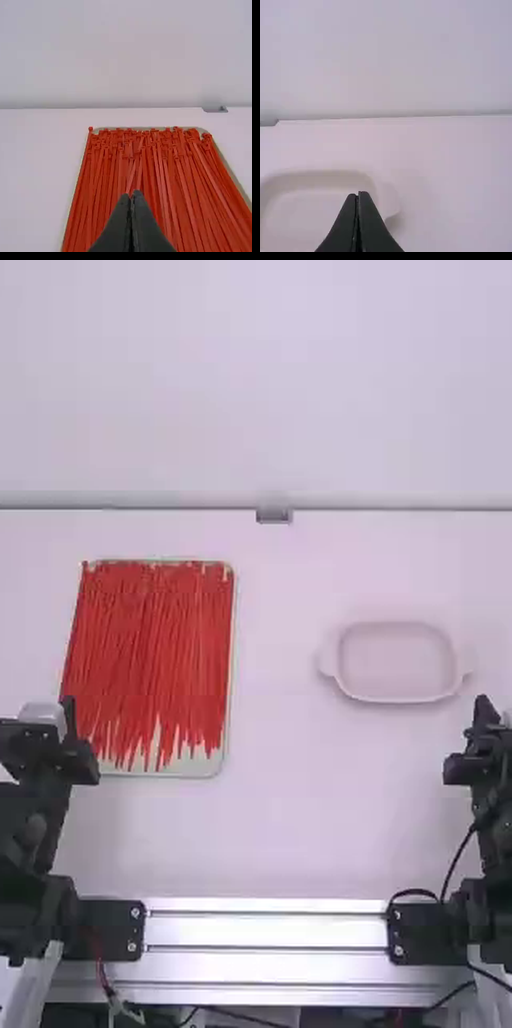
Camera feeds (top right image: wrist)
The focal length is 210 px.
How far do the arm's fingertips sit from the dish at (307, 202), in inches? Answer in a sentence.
I estimate 10.3 inches.
